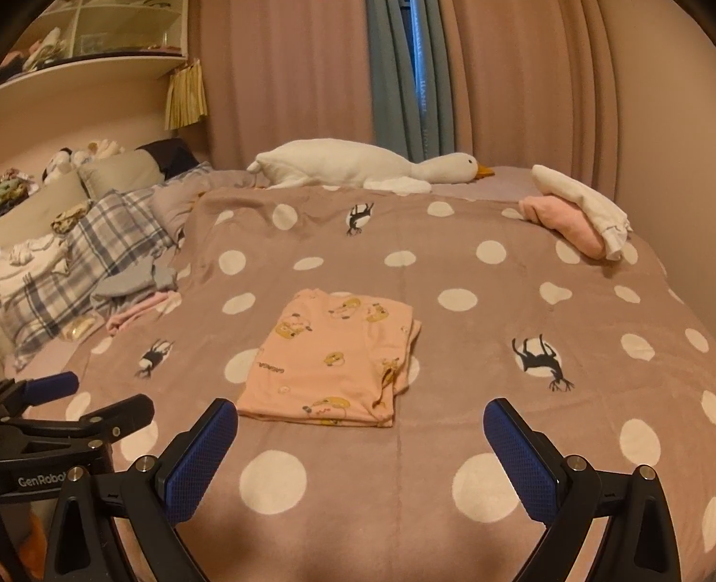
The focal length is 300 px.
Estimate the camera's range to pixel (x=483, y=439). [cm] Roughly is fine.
24 cm
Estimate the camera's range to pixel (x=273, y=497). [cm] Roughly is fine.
21 cm
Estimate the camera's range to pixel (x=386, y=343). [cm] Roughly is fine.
35 cm
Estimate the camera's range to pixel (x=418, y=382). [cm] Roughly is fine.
32 cm
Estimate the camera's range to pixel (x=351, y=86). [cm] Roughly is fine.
121 cm
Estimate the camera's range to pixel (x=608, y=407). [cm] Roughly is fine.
23 cm
